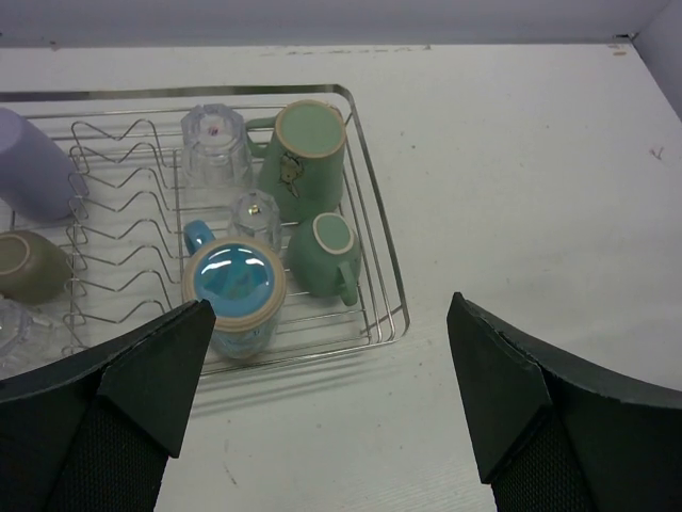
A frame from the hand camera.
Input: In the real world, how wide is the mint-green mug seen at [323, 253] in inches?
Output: 3.3 inches
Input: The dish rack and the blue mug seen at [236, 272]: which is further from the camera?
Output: the dish rack
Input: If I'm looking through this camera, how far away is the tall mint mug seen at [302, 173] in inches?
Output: 16.9 inches
